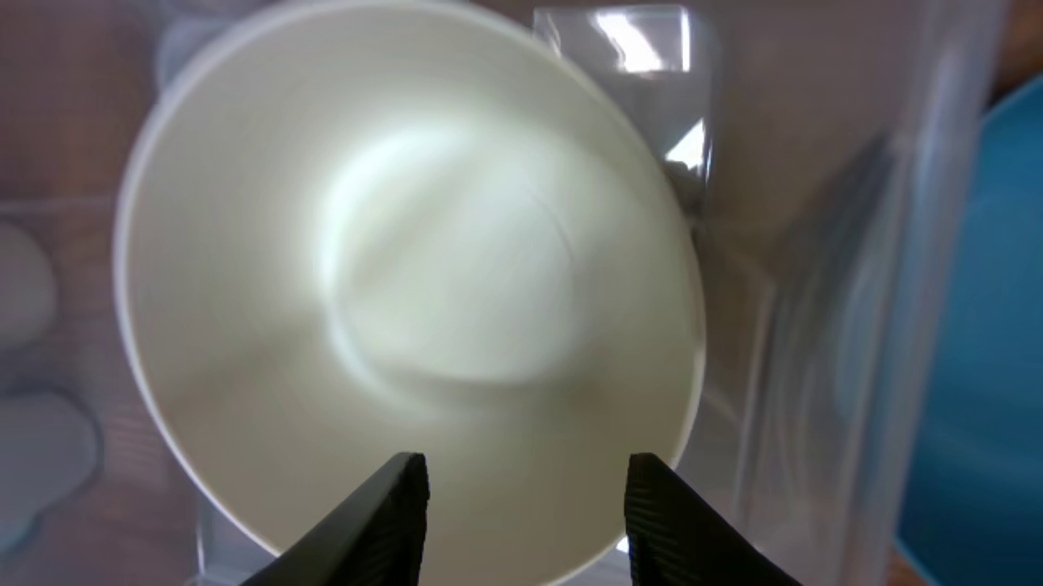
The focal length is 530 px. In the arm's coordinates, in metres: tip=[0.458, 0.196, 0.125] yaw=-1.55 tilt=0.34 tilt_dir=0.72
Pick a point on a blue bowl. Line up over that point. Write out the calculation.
Blue bowl: at (972, 515)
Going straight down, the gripper lands at: (573, 354)
Error right in the image ≈ 0.145 m
Error up in the image ≈ -0.062 m
Image right, in the arm's axes = (cos(yaw), sin(yaw)) = (cos(-1.55), sin(-1.55)) = (0.021, -1.000)
Image up, in the arm's axes = (-sin(yaw), cos(yaw)) = (1.000, 0.021)
Move = error right × image right + error up × image up = 0.145 × (0.021, -1.000) + (-0.062) × (1.000, 0.021) = (-0.059, -0.146) m
Target = tip + move = (0.458, 0.196) + (-0.059, -0.146) = (0.399, 0.050) m
Distance to move = √((-0.059)² + (-0.146)²) = 0.157 m
Already lined up (within 0.02 m)? 0.157 ≥ 0.02, so no
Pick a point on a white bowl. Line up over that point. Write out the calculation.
White bowl: at (408, 271)
Going straight down, the gripper lands at: (573, 354)
Error right in the image ≈ -0.059 m
Error up in the image ≈ 0.026 m
Image right, in the arm's axes = (cos(yaw), sin(yaw)) = (cos(-1.55), sin(-1.55)) = (0.021, -1.000)
Image up, in the arm's axes = (-sin(yaw), cos(yaw)) = (1.000, 0.021)
Move = error right × image right + error up × image up = -0.059 × (0.021, -1.000) + 0.026 × (1.000, 0.021) = (0.025, 0.060) m
Target = tip + move = (0.458, 0.196) + (0.025, 0.060) = (0.483, 0.256) m
Distance to move = √(0.025² + 0.060²) = 0.065 m
Already lined up (within 0.02 m)? 0.065 ≥ 0.02, so no
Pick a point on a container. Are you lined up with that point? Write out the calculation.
Container: at (841, 100)
Going straight down, the gripper lands at: (573, 354)
Error right in the image ≈ 0.087 m
Error up in the image ≈ 0.086 m
Image right, in the arm's axes = (cos(yaw), sin(yaw)) = (cos(-1.55), sin(-1.55)) = (0.021, -1.000)
Image up, in the arm's axes = (-sin(yaw), cos(yaw)) = (1.000, 0.021)
Move = error right × image right + error up × image up = 0.087 × (0.021, -1.000) + 0.086 × (1.000, 0.021) = (0.088, -0.085) m
Target = tip + move = (0.458, 0.196) + (0.088, -0.085) = (0.546, 0.111) m
Distance to move = √(0.088² + (-0.085)²) = 0.122 m
Lined up (within 0.02 m)? 0.122 ≥ 0.02, so no
